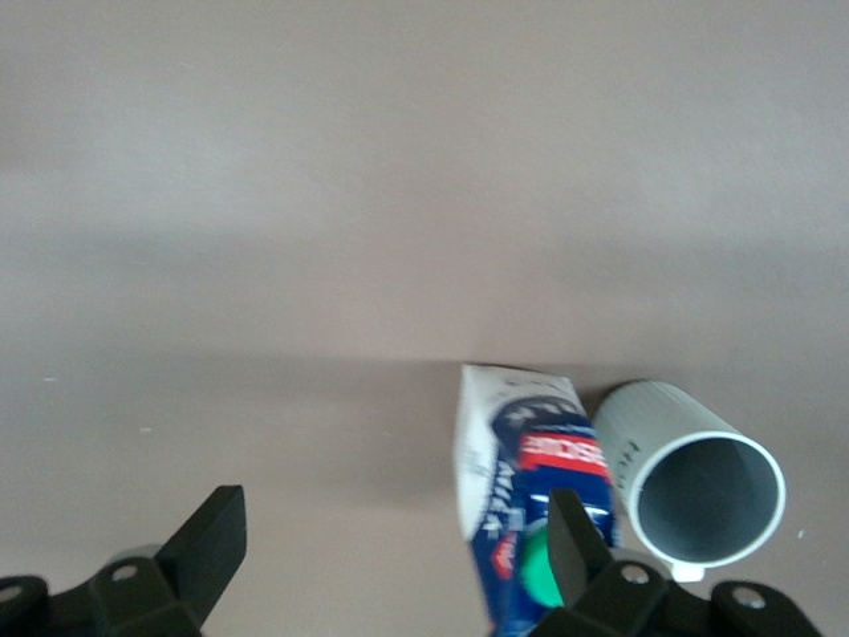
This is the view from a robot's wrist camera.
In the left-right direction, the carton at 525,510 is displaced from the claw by 47 mm to the right.
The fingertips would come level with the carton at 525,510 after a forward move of 29 mm.
